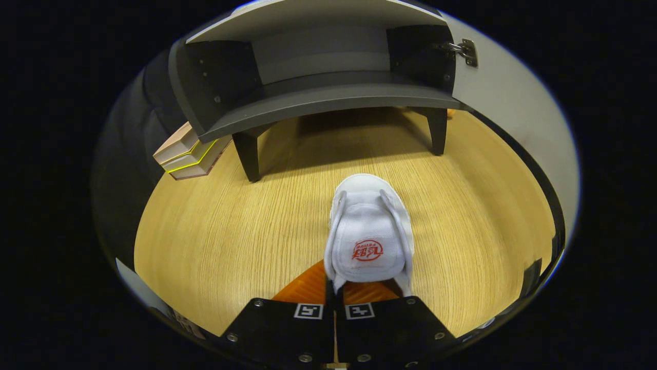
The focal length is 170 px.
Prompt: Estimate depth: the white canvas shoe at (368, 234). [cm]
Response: Around 12.8 centimeters.

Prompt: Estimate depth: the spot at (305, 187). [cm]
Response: Around 23.3 centimeters.

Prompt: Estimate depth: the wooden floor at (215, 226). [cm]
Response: Around 20.9 centimeters.

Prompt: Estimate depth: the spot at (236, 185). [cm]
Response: Around 26.2 centimeters.

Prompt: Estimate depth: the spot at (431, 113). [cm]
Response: Around 20.0 centimeters.

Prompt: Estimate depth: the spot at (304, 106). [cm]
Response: Around 15.4 centimeters.

